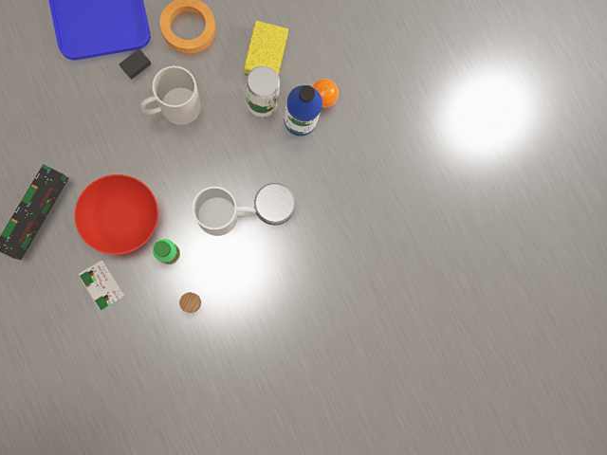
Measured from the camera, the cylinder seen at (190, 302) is 1.19m away.
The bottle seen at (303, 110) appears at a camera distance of 1.16m.
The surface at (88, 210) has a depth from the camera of 1.20m.
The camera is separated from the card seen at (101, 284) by 1.21m.
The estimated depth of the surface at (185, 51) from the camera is 1.28m.
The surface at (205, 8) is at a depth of 1.28m.
